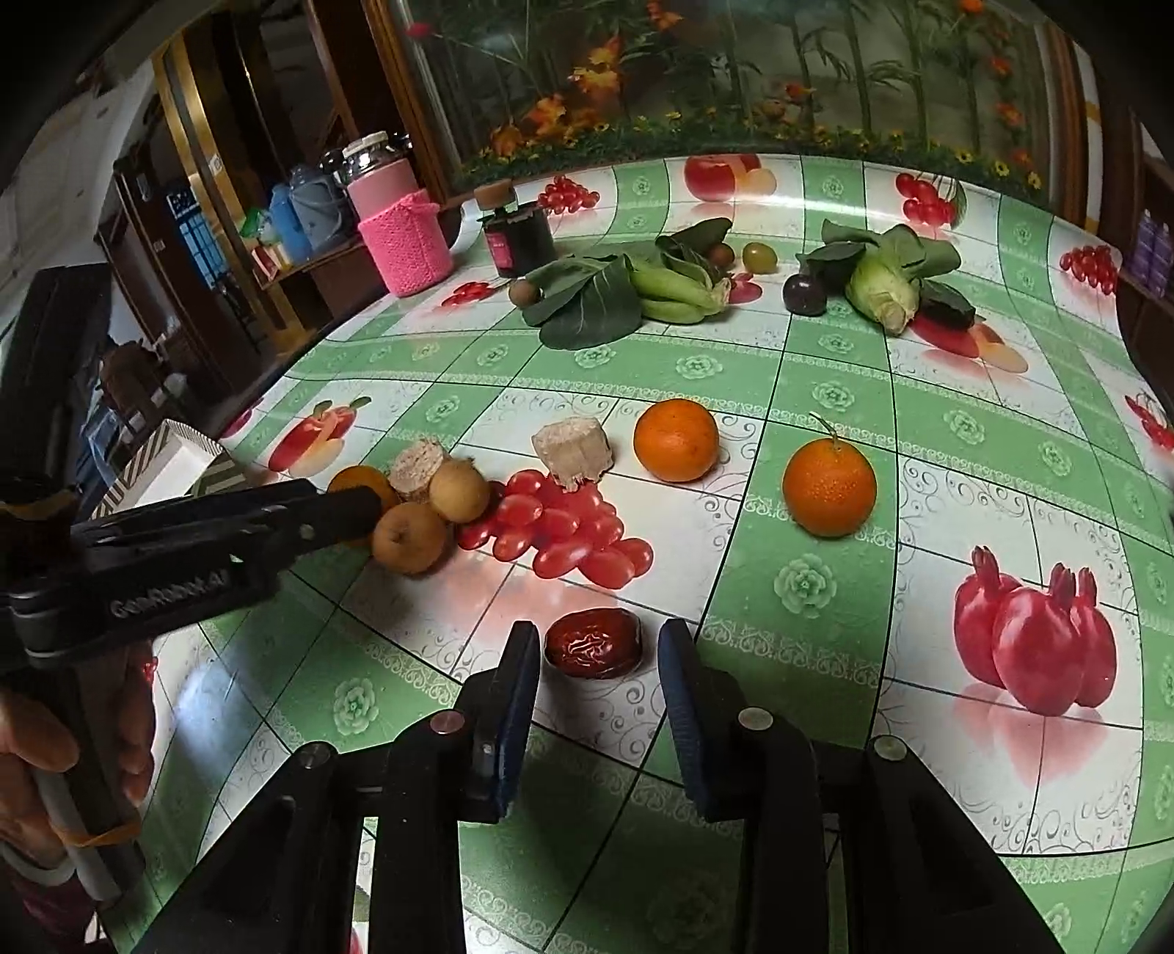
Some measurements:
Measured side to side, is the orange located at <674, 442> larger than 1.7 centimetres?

Yes

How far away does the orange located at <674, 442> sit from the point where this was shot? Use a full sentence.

As far as I can tell, the orange located at <674, 442> is 15.1 centimetres from the camera.

